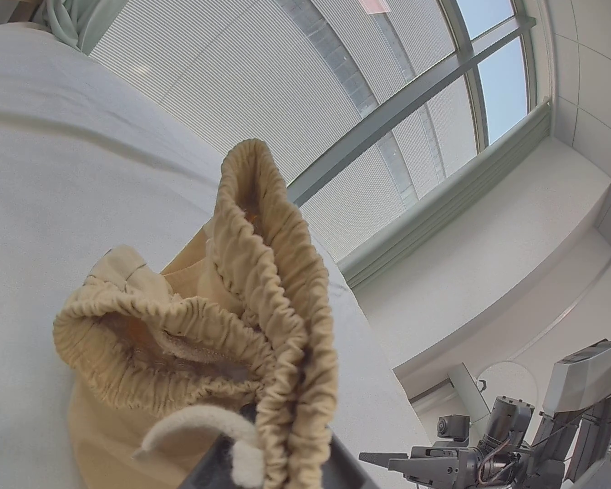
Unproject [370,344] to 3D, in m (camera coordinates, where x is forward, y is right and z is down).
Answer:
(0.893, 0.274, 0.397)

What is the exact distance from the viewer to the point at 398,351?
5.706 feet

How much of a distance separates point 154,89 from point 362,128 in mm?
1121

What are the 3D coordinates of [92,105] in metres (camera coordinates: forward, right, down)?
(0.382, -0.473, -0.352)

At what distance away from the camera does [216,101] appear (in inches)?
40.17

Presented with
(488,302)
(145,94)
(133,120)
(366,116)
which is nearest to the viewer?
(133,120)

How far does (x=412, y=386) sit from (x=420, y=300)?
93.8 centimetres

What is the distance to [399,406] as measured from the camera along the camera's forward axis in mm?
696

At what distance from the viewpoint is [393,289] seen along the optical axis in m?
1.97

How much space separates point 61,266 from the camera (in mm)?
158

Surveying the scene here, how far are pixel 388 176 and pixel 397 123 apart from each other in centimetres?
38.1

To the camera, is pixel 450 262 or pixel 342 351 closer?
pixel 342 351

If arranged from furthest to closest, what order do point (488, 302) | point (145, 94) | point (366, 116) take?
point (488, 302) > point (366, 116) > point (145, 94)

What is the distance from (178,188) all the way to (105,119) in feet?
0.81

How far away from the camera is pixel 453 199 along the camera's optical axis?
181.1 centimetres

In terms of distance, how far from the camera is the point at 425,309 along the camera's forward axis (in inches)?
69.88

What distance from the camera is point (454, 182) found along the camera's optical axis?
1.69 meters

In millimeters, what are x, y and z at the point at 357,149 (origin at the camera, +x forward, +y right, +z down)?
(1356, 305, -555)

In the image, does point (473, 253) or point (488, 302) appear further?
point (473, 253)

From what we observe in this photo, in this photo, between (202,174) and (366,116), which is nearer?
(202,174)

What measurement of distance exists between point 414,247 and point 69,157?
84.70 inches

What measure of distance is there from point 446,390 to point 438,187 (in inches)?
70.65

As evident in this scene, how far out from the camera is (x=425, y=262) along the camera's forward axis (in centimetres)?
193.8
